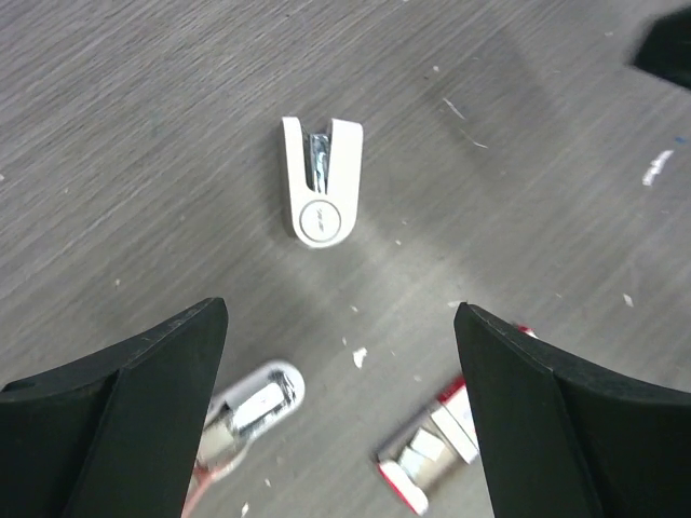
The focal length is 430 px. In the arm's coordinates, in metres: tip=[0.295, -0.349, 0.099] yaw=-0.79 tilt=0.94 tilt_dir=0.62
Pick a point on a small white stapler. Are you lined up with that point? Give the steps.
Small white stapler: pixel (321, 181)
Going straight down, the gripper lands at: (308, 297)
Gap right in the picture ≈ 0.001 m
Gap up in the picture ≈ 0.058 m
Picture right, in the arm's axes = (cos(yaw), sin(yaw)) = (cos(-0.79), sin(-0.79)) = (0.704, -0.710)
Picture up, in the arm's axes = (-sin(yaw), cos(yaw)) = (0.710, 0.704)
Move = gap right × picture right + gap up × picture up = 0.001 × (0.704, -0.710) + 0.058 × (0.710, 0.704) = (0.042, 0.040) m
New position = tip + move = (0.295, -0.349) + (0.042, 0.040) = (0.337, -0.309) m
Distance to move = √(0.042² + 0.040²) = 0.058 m
Lined up (within 0.02 m)? 0.058 ≥ 0.02, so no
